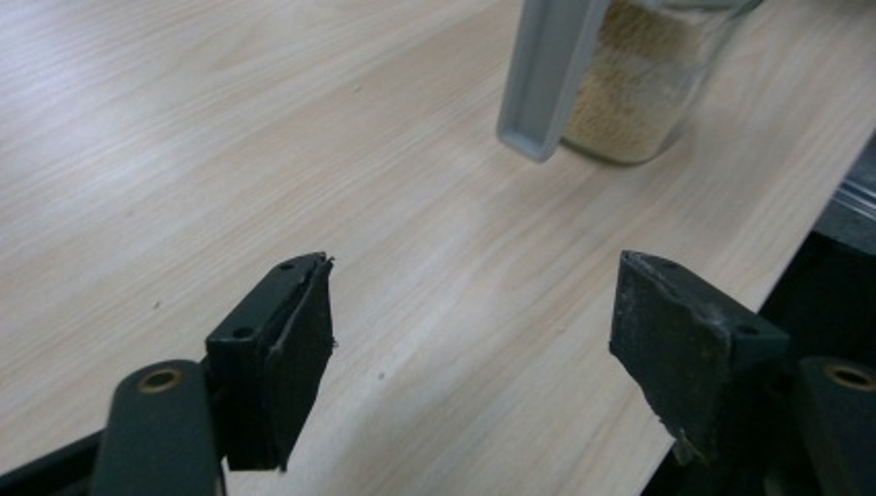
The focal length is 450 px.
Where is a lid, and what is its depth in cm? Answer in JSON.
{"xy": [558, 32], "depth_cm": 12.7}
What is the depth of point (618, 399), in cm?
13.4
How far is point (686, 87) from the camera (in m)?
0.155
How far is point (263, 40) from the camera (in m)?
0.230
